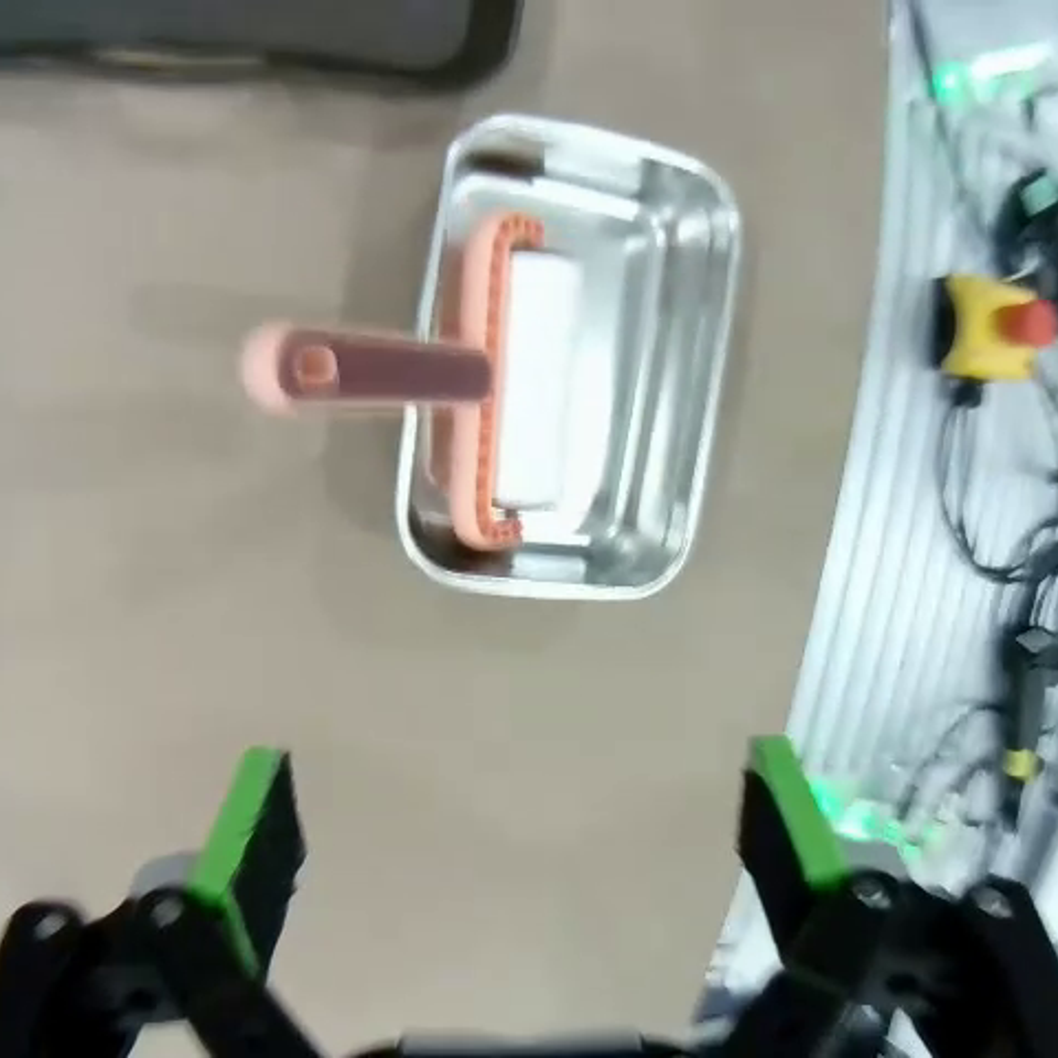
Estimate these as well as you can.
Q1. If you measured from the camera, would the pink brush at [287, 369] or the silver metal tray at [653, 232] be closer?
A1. the pink brush

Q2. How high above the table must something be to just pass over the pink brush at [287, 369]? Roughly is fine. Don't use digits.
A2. five inches

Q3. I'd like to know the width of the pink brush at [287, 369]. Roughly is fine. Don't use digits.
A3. one inch

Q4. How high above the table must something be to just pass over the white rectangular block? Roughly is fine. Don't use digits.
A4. two inches

